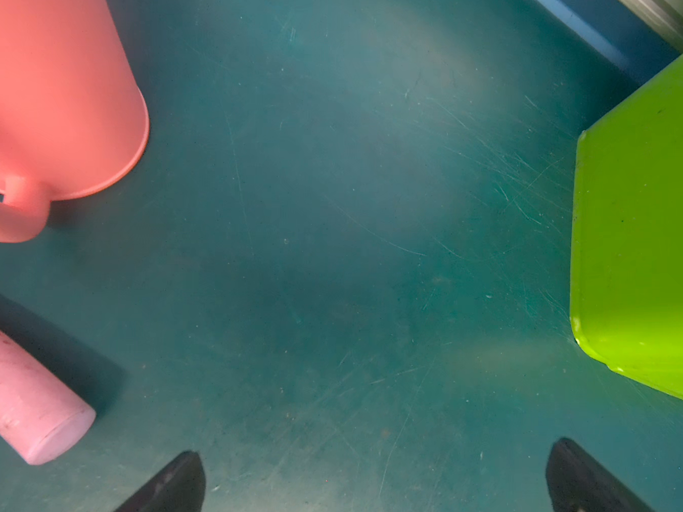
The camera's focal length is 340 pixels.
### Whether the purple shovel is to the gripper's right.
No.

### How far is the pink watering can near (x=14, y=89) in front of your fingers, counting only the gripper's forward direction?
7.4 centimeters.

### Tell me how to nudge the arm so it's aiming right at the pink watering can near (x=14, y=89).
12.3 centimeters left, then 8.7 centimeters up.

